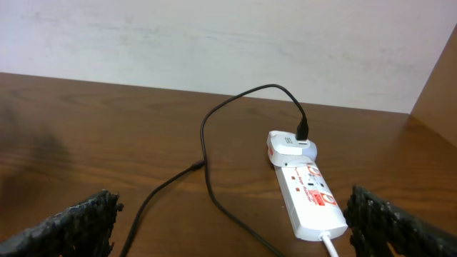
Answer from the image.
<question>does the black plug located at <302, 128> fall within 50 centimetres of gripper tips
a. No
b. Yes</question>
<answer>b.</answer>
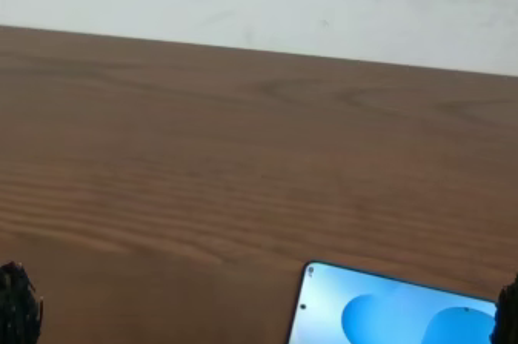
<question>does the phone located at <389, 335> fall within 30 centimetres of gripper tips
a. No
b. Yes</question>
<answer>b.</answer>
